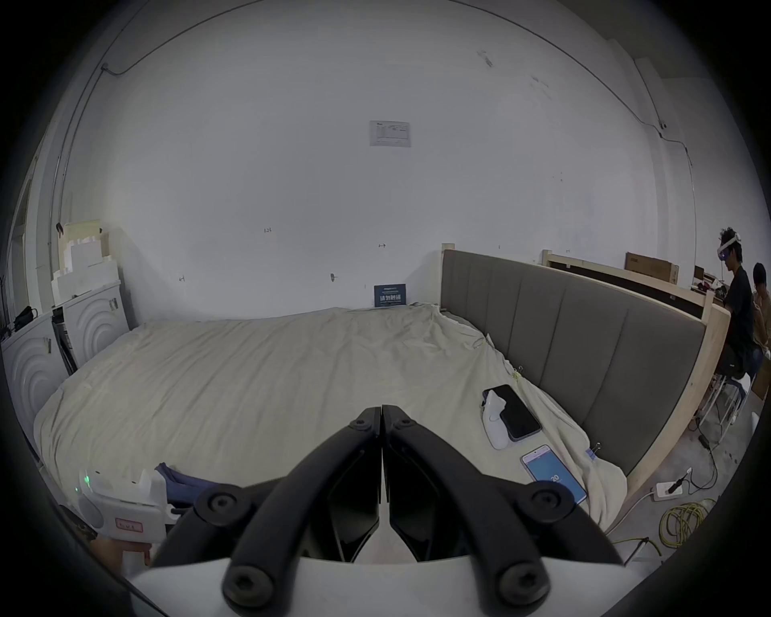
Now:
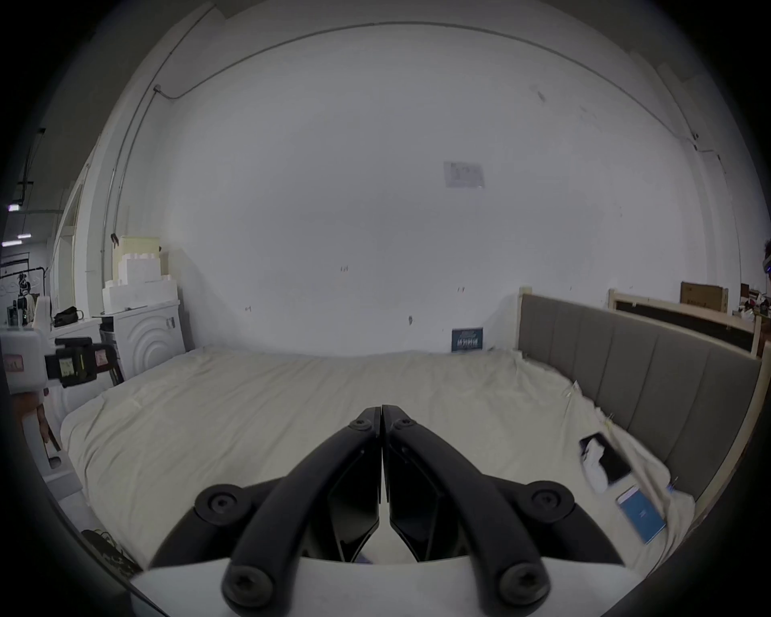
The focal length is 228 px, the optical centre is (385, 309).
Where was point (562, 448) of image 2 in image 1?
[461, 397]
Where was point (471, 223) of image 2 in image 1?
[393, 181]
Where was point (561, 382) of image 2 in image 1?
[473, 334]
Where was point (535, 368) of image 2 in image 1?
[450, 321]
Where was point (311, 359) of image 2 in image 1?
[239, 321]
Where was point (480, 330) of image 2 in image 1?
[402, 286]
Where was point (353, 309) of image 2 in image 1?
[277, 269]
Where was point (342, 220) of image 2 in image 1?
[265, 183]
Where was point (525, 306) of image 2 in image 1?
[447, 261]
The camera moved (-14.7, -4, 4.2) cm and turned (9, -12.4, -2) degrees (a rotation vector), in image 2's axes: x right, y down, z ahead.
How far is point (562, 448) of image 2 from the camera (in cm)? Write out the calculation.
Same point in image 1: (461, 397)
Lens distortion: too large to triangulate
Depth by eye ≈ 36.4 cm
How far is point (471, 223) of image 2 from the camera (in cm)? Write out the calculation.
Same point in image 1: (393, 181)
Lens distortion: too large to triangulate
Depth by eye ≈ 109.3 cm
